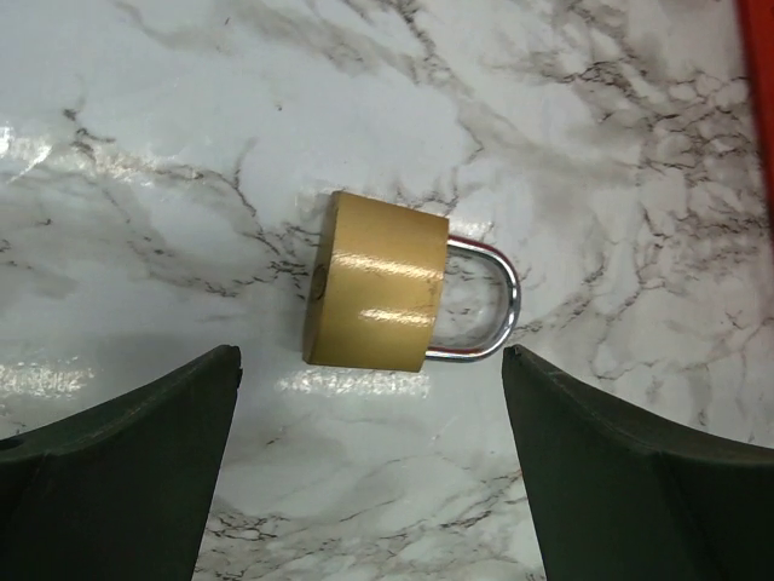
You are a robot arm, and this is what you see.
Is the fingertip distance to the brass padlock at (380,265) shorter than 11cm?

Yep.

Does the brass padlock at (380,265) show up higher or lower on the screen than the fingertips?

Higher.

